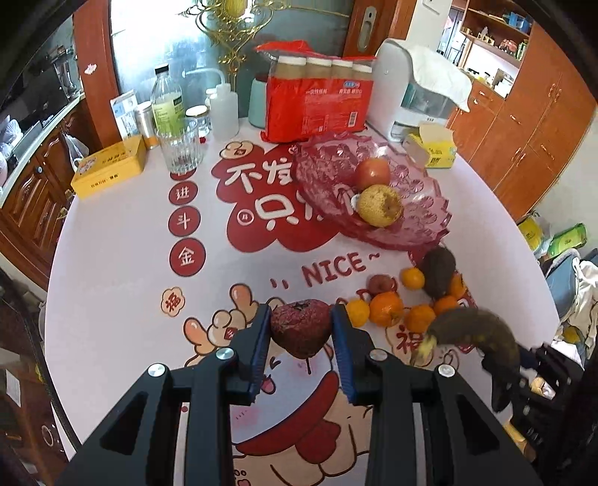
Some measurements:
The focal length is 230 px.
From the viewpoint of this photo, point x=481, y=144 is 52.1 inches away.
From the viewpoint of this photo, point x=379, y=381 is 2.6 inches away.
From the viewpoint of this photo, point x=171, y=86 is 13.2 inches away.
From the viewpoint of this photo, point x=272, y=267 is 12.1 inches away.
From the viewpoint of this photo, point x=237, y=171 is 15.9 inches away.
From the viewpoint of this photo, point x=354, y=209 is 14.9 inches away.
